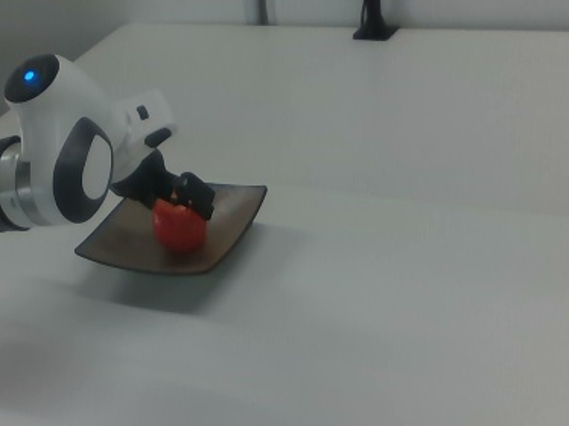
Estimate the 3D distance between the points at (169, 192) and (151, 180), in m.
0.044
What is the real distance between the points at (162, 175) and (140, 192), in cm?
3.4
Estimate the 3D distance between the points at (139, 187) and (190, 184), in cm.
6.5
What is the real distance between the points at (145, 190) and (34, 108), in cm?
22.1
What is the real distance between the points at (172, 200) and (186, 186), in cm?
4.4
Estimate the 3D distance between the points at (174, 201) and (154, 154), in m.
0.076
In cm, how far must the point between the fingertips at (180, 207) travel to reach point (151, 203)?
4.3
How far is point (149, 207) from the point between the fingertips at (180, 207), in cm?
4.4
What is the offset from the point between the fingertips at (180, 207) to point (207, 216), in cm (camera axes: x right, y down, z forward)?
3.6, 1.3, -3.4
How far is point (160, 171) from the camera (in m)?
1.135
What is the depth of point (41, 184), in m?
0.955
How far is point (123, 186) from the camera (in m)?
1.117
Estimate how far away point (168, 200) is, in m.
1.172
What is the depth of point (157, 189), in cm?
116.5
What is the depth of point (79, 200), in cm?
96.6
